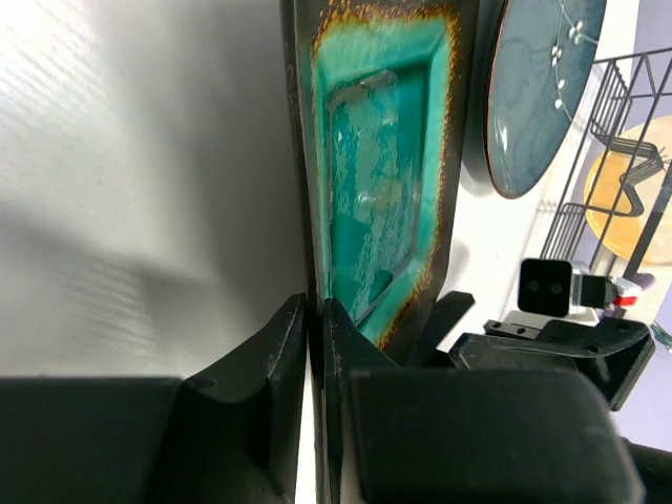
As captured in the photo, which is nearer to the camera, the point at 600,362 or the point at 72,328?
the point at 72,328

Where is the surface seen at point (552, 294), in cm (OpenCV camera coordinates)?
(16.0, 2.6, 29.4)

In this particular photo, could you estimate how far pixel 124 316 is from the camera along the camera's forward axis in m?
0.149

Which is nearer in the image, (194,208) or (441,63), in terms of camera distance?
(194,208)

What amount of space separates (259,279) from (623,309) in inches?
10.41

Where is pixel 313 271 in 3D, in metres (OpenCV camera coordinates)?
(-0.006, 0.004, 0.129)

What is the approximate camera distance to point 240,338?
197 millimetres

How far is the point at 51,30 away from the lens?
10.6 centimetres

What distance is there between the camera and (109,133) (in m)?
0.125

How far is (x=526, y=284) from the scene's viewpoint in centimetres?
30.7

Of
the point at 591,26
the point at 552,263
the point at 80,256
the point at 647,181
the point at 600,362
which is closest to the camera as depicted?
the point at 80,256

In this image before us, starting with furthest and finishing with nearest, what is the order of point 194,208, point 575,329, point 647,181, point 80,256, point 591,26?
point 647,181, point 591,26, point 575,329, point 194,208, point 80,256

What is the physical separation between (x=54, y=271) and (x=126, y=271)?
22 mm

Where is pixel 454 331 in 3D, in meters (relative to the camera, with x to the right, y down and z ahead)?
(0.091, 0.054, 0.304)

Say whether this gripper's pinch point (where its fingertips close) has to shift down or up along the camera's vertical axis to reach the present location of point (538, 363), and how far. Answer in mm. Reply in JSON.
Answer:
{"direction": "down", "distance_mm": 32}

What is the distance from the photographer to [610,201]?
0.526m

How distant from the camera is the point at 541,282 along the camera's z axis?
11.82 inches

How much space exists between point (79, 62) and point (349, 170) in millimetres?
97

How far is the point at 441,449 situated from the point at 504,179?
32.8cm

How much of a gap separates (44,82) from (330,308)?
101 millimetres

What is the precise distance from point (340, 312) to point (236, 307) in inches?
3.11

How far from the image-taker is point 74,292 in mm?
133

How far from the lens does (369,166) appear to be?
0.600 feet

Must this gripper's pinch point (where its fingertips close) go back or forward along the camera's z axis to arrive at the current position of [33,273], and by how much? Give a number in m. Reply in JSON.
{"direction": "back", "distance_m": 0.027}

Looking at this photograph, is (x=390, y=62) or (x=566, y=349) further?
(x=566, y=349)

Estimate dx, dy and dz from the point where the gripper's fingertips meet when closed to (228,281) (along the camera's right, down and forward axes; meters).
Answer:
(-0.040, -0.007, 0.030)

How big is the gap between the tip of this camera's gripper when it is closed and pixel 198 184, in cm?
6.3
